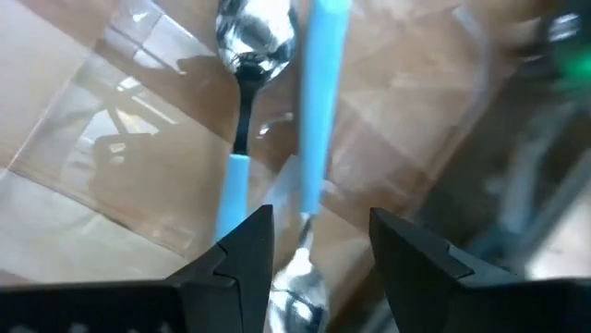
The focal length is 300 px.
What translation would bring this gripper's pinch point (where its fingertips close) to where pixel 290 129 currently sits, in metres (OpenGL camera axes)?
(-0.015, 0.034, -0.021)

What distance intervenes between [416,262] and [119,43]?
0.120 meters

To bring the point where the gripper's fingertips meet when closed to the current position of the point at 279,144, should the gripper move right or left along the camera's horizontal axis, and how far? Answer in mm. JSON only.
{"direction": "left", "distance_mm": 20}

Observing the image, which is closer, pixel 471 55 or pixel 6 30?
pixel 6 30

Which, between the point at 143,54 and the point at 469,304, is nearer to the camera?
the point at 469,304

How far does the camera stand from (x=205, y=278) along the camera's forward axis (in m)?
0.056

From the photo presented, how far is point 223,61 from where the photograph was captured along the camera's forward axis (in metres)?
0.108

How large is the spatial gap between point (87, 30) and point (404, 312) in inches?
5.32

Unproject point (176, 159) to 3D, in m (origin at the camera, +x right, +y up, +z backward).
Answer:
(-0.051, 0.003, -0.121)

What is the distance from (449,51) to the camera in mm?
144

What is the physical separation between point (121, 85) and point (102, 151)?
0.085 ft

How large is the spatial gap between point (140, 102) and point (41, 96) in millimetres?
32

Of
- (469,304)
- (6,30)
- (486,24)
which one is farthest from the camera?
(486,24)

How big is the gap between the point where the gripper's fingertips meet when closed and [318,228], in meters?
0.040

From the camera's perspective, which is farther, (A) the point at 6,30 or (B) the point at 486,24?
(B) the point at 486,24

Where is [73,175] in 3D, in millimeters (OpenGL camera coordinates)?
(-86, -4, -112)

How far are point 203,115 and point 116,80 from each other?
32 mm

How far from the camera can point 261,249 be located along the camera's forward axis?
78 millimetres

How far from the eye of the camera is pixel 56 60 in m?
0.102

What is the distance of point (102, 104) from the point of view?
0.357 feet

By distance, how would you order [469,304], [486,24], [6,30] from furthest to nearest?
[486,24] > [6,30] > [469,304]

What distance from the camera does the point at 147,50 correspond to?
0.109 metres

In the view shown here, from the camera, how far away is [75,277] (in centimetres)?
12.0

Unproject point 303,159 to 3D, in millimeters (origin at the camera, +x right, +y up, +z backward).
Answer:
(1, 3, -126)

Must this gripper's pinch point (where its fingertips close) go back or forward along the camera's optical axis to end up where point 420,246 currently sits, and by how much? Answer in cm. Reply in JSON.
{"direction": "back", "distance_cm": 3.6}

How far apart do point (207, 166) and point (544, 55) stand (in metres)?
0.175

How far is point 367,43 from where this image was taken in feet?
0.431
